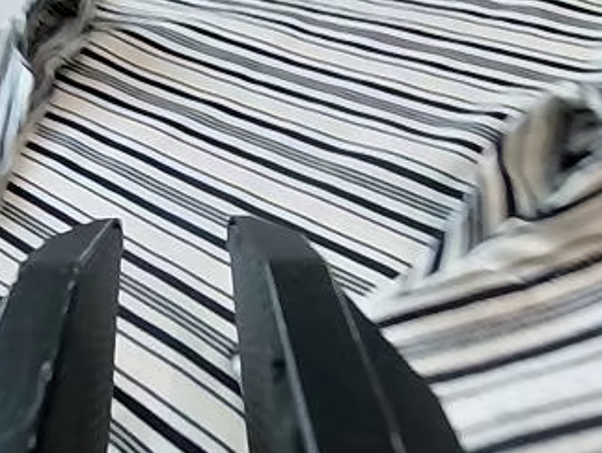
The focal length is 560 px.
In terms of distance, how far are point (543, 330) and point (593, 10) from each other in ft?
0.532

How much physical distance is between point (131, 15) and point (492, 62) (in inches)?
6.67

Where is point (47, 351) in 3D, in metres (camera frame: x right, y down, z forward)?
(-0.028, 0.014, 0.060)

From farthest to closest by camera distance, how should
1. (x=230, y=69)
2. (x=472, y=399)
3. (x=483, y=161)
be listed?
(x=230, y=69) → (x=483, y=161) → (x=472, y=399)

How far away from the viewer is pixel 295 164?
21.1 cm

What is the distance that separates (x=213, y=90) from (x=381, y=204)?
3.60 inches

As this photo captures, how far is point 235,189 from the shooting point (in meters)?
0.205

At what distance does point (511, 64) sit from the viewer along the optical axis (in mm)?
238

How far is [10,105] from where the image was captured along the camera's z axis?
221 millimetres

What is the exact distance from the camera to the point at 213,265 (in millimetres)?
186

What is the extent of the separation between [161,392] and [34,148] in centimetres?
12.4

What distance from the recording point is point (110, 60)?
25.4cm

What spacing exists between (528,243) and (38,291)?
0.438 feet

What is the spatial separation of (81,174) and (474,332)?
14.7 cm

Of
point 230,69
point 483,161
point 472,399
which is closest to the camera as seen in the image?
point 472,399

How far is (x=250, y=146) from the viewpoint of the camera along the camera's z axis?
8.59 inches

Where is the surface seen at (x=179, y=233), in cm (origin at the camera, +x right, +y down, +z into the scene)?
(-4.2, 0.3, 19.3)

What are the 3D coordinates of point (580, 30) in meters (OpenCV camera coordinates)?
(0.108, -0.078, 0.248)

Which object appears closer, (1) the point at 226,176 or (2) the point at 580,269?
(2) the point at 580,269

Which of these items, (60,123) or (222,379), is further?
(60,123)

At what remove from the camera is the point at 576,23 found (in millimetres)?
251

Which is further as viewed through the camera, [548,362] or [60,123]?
[60,123]

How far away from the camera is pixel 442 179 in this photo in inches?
7.92
